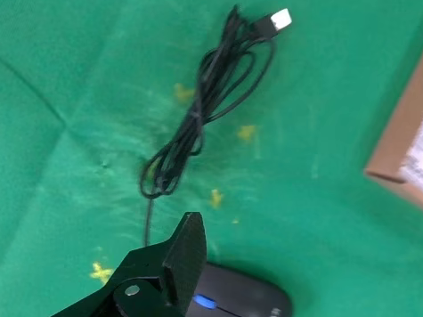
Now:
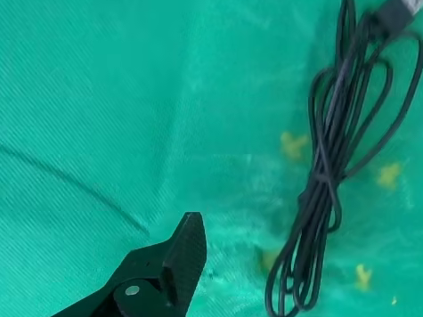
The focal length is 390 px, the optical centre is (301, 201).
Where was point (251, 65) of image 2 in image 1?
[163, 32]
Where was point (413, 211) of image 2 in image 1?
[259, 161]
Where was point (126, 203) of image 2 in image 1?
[54, 99]
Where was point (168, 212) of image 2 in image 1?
[83, 114]
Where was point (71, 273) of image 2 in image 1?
[1, 137]
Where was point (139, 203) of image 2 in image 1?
[63, 101]
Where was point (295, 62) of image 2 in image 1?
[193, 39]
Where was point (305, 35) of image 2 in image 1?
[204, 23]
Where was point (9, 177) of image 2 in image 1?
out of view
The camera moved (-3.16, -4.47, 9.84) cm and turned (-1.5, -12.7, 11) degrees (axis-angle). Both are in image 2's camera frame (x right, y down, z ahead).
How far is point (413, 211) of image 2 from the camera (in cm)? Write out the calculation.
Match in image 1: (259, 161)
Lens distortion: small
Without the rotation = (259, 161) rotated by (1.5, 12.7, -11) degrees = (337, 151)
Parallax in x = 337 − 413 = -76 px
Pixels from centre = 337 − 301 = 36 px
Depth = (focal length × move right − pixels from centre × move ahead) / parallax = (390 × (-3.16) − 36 × 9.84) / (-76) = (-1232.4 − 354.24) / (-76) = -1586.64 / (-76) = 20.9 cm
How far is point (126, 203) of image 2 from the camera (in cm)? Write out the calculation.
Match in image 1: (54, 99)
Lens distortion: small
Without the rotation = (54, 99) rotated by (1.5, 12.7, -11) degrees = (147, 136)
Parallax in y = 136 − 203 = -67 px
Pixels from centre = 136 − 201 = -65 px
Depth = (focal length × move down − pixels from centre × move ahead) / parallax = (390 × (-4.47) − (-65) × 9.84) / (-67) = (-1743.3 − (-639.6)) / (-67) = -1103.7 / (-67) = 16.5 cm
